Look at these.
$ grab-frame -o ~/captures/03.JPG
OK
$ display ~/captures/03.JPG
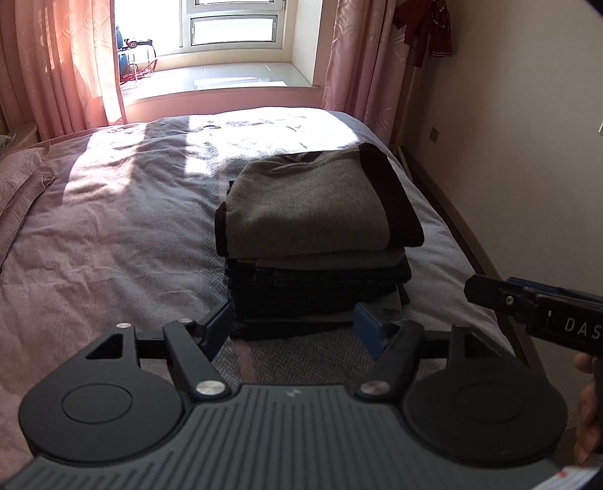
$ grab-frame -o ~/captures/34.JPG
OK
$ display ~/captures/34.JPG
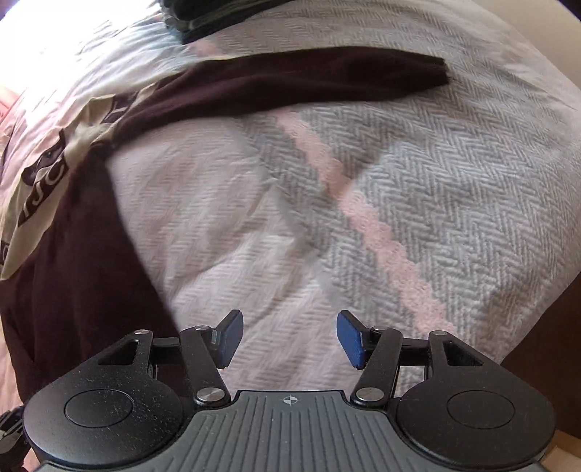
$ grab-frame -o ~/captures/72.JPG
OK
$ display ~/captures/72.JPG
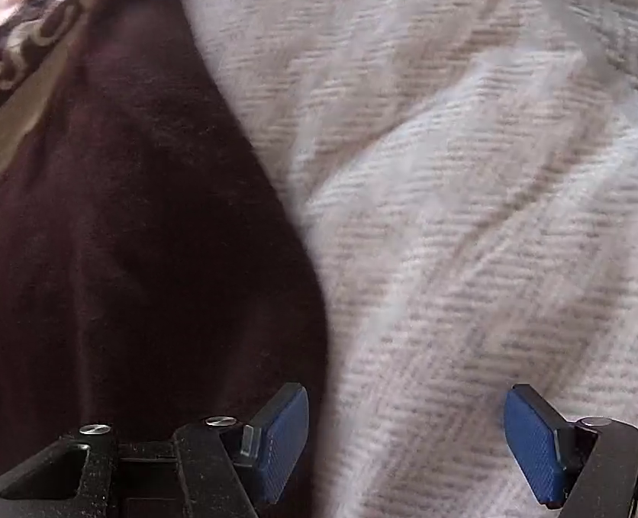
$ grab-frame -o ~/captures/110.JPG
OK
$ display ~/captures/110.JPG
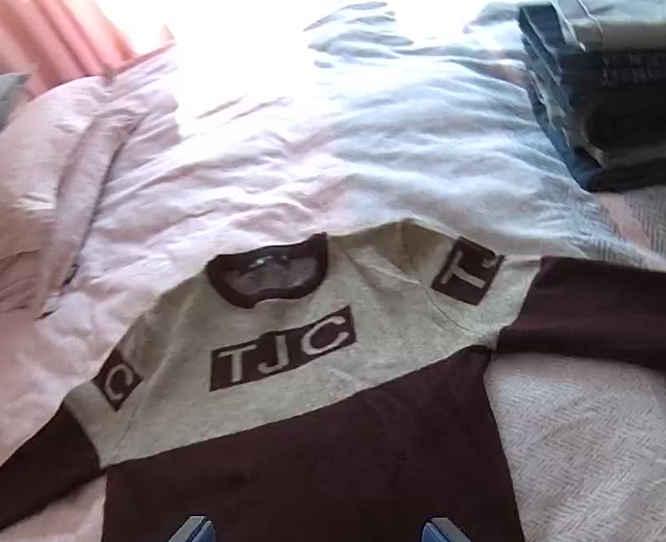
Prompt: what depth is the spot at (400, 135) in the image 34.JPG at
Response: ~8.5 inches

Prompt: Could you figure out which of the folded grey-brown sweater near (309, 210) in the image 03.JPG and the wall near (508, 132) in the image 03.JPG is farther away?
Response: the wall

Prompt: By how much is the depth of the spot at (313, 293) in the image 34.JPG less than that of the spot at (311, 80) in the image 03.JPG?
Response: 51.2 inches

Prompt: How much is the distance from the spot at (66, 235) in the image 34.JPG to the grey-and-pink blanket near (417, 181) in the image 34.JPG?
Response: ~14.7 inches

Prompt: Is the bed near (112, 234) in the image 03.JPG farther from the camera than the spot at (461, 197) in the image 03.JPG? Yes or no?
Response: no

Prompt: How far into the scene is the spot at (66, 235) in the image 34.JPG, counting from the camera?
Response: ~9.3 inches

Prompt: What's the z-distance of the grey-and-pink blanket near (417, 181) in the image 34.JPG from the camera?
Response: ~7.8 inches

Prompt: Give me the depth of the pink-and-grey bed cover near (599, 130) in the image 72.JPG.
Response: ~6.5 inches

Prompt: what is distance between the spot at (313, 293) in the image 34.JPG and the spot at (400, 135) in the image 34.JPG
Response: ~6.3 inches

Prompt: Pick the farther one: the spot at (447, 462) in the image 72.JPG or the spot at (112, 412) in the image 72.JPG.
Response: the spot at (112, 412) in the image 72.JPG

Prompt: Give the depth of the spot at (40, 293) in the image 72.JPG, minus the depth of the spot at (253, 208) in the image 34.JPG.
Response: 1.9 inches

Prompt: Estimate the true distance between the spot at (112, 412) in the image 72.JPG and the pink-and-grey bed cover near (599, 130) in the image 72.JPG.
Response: ~8.6 inches

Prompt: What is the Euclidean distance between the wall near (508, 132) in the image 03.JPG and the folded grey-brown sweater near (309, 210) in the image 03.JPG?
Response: ~50.2 inches

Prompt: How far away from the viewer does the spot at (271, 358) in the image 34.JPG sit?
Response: ~7.4 inches

